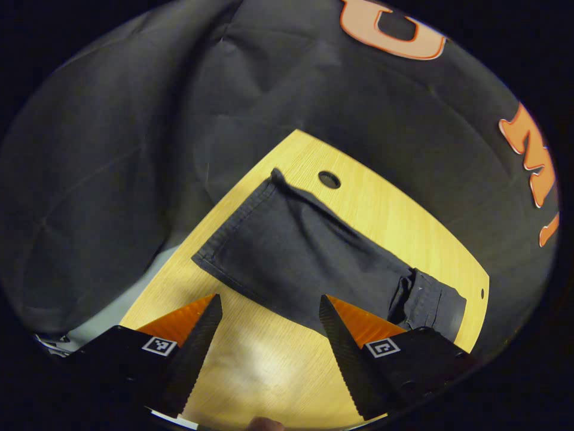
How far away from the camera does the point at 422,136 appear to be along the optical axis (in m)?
0.309

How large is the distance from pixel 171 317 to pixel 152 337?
0.032 meters

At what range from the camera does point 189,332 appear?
0.254ft

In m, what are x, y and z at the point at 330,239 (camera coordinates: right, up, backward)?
(0.069, -0.042, -0.296)

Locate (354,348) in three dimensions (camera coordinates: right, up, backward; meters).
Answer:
(0.037, -0.076, -0.071)

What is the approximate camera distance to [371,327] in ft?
0.293

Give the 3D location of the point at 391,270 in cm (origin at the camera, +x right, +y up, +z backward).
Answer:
(19.3, -11.0, -29.8)

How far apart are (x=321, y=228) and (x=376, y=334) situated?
0.226 meters

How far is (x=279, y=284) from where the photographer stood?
238 millimetres

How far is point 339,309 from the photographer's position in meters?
0.118

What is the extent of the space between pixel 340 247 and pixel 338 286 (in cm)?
7.1

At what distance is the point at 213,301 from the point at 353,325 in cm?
10.3

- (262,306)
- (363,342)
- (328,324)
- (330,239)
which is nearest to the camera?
(363,342)

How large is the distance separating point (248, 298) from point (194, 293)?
0.231 ft

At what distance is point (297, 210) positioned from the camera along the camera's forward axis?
1.009ft

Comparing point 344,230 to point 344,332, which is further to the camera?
point 344,230

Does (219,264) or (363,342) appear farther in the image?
(219,264)

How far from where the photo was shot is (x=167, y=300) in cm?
18.6

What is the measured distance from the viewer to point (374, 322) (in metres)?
0.095

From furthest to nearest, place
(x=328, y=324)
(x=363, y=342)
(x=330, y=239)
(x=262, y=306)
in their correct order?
(x=330, y=239)
(x=262, y=306)
(x=328, y=324)
(x=363, y=342)

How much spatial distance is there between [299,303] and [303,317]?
0.074ft

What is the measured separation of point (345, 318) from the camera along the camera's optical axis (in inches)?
4.10
